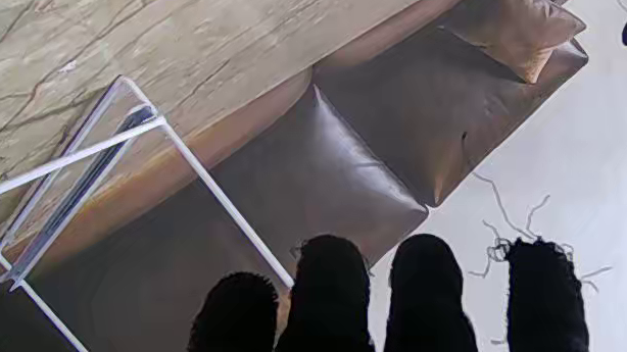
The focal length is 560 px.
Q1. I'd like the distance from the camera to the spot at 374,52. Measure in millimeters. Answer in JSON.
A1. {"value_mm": 696}

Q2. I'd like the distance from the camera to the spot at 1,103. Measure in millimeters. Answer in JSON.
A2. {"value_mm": 261}

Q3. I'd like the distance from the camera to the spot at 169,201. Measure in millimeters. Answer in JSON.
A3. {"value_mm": 555}

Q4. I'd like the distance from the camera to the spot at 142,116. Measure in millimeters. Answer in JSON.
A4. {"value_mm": 318}

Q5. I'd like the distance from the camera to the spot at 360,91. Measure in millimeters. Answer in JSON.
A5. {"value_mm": 669}

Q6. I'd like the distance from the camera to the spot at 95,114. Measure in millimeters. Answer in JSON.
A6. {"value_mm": 346}

